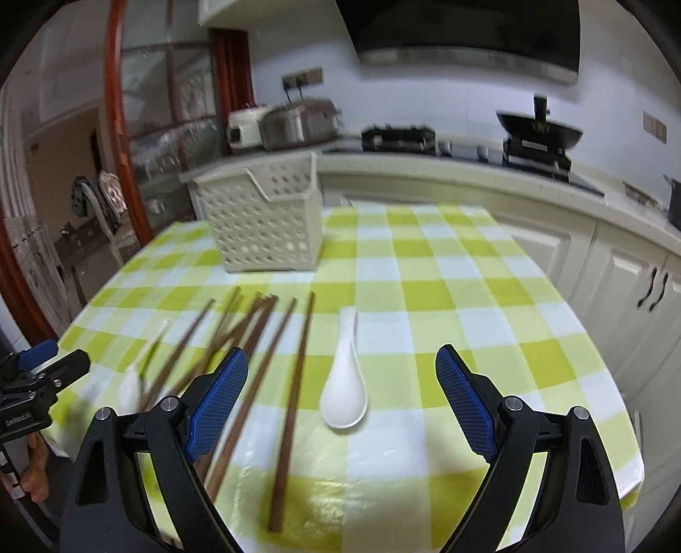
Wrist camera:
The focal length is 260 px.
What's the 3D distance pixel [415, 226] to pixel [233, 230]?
30.7 cm
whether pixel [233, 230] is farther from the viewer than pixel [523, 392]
yes
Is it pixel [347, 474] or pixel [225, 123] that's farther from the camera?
pixel [225, 123]
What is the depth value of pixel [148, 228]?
101.1 cm
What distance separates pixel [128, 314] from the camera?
30.7 cm
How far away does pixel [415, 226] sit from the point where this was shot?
45.6 cm
